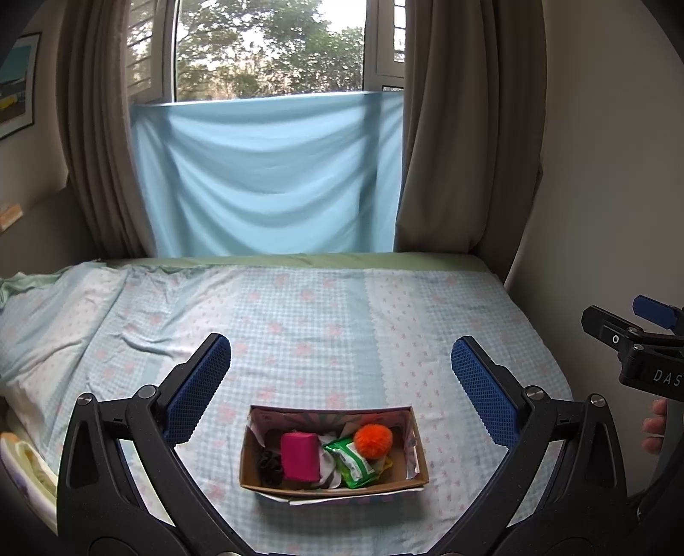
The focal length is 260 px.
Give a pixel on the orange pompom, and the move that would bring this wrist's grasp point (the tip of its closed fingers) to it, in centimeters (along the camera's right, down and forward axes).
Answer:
(373,435), offset (5.6, 28.1, 27.1)

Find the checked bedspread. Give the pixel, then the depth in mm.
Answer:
[325, 325], 737 mm

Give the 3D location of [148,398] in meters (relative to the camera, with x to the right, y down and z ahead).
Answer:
(-0.065, 0.046, 0.061)

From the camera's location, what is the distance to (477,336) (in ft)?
2.269

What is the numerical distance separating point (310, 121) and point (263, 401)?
3.231 feet

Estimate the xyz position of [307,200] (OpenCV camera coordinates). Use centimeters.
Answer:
(-15.8, -27.0, 113.9)

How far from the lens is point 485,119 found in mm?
713

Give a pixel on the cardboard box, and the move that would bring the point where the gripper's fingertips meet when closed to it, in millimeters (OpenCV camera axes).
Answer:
(334, 481), offset (-16, 377, 234)

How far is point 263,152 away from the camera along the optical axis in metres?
1.002

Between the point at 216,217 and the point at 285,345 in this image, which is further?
the point at 216,217

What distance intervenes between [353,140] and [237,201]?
575 millimetres

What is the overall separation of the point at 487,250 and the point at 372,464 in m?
0.976

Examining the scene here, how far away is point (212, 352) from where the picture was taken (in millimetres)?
94

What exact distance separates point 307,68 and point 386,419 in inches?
46.69

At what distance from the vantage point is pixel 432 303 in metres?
0.814

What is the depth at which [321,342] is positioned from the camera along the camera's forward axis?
2.259ft

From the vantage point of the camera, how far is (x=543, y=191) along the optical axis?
0.790 meters

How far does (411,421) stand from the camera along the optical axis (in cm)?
42.1

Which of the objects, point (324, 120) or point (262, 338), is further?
point (324, 120)

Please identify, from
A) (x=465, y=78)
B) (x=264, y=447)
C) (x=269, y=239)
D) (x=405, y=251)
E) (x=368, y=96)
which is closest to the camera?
(x=264, y=447)
